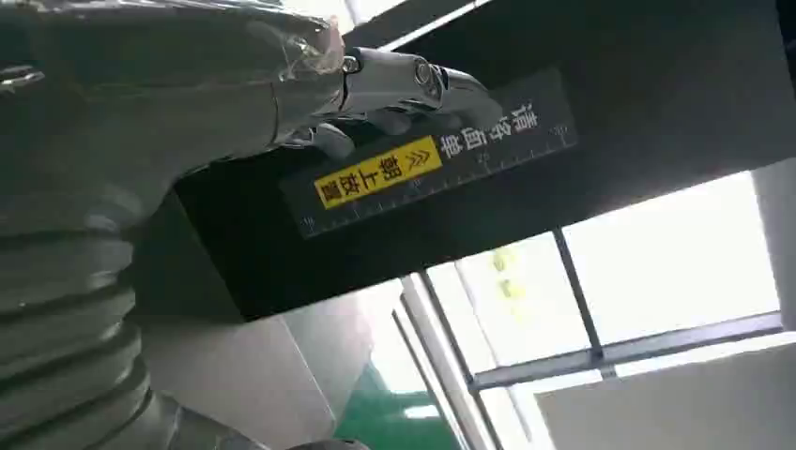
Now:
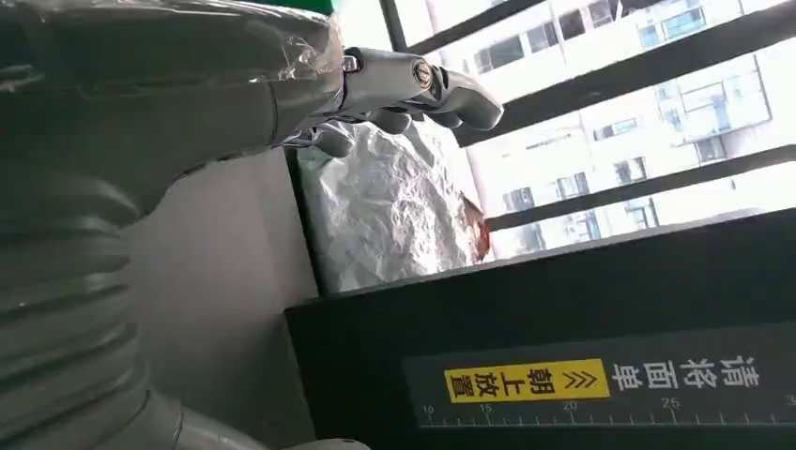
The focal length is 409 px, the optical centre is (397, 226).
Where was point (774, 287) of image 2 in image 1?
[539, 42]
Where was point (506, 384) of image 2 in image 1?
[364, 179]
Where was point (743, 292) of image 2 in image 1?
[520, 52]
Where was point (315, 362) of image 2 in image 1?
[206, 209]
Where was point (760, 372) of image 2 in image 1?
[537, 113]
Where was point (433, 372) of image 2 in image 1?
[305, 185]
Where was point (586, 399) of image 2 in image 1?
[425, 174]
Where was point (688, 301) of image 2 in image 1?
[484, 69]
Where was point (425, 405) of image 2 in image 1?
[305, 217]
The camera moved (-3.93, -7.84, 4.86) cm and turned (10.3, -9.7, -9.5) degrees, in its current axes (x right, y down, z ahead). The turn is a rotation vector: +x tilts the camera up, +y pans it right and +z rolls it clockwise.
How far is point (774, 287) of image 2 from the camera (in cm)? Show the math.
Same point in image 1: (539, 42)
Lens distortion: small
With the camera's turn undone = (539, 42) rotated by (-10.3, 9.7, 9.5) degrees = (635, 145)
Disparity in y = 145 - 287 = -142 px
Pixels from centre = 145 - 226 = -81 px
Depth = (focal length * move down - pixels from centre * move ahead) / disparity = (409 * (-7.84) - (-81) * 4.86) / (-142) = (-3206.56 - (-393.66)) / (-142) = -2812.9 / (-142) = 19.8 cm
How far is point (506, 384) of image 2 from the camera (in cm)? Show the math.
Same point in image 1: (364, 179)
Lens distortion: small
With the camera's turn undone = (364, 179) rotated by (-10.3, 9.7, 9.5) degrees = (435, 254)
Disparity in y = 254 - 384 = -130 px
Pixels from centre = 254 - 226 = 28 px
Depth = (focal length * move down - pixels from centre * move ahead) / disparity = (409 * (-7.84) - 28 * 4.86) / (-130) = (-3206.56 - 136.08) / (-130) = -3342.64 / (-130) = 25.7 cm
